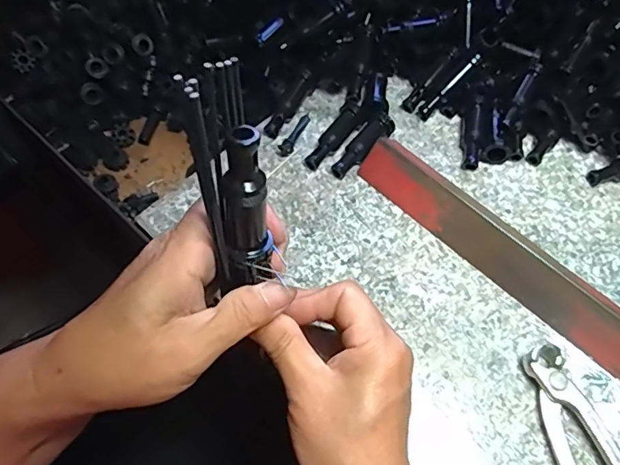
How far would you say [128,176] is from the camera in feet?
1.538

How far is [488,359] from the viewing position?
0.354m

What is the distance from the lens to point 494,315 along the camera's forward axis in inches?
14.57

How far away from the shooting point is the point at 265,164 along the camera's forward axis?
43.9 centimetres

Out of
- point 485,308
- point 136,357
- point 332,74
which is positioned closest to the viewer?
point 136,357

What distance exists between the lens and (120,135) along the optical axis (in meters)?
0.482

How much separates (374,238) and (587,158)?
8.35 inches

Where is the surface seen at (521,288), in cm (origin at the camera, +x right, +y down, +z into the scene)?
(16.0, 4.2, 37.6)

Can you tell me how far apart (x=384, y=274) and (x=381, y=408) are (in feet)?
0.548

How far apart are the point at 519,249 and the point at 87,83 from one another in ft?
1.303

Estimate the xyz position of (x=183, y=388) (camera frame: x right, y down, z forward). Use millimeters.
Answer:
(-57, 71, 235)

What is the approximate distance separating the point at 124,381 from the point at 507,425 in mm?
247

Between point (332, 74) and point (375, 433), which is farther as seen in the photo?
point (332, 74)

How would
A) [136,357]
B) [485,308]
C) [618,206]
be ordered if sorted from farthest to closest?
[618,206] → [485,308] → [136,357]

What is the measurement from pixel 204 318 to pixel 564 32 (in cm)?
39.7

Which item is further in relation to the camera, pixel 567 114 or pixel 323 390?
pixel 567 114

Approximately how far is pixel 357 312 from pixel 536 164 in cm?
27.4

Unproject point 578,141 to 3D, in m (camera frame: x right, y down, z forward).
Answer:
(0.241, -0.081, 0.447)

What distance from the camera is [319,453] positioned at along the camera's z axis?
0.749 ft

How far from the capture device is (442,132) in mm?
458

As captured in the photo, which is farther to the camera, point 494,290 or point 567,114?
point 567,114

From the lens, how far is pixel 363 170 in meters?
0.432

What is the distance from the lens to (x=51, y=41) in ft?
1.615
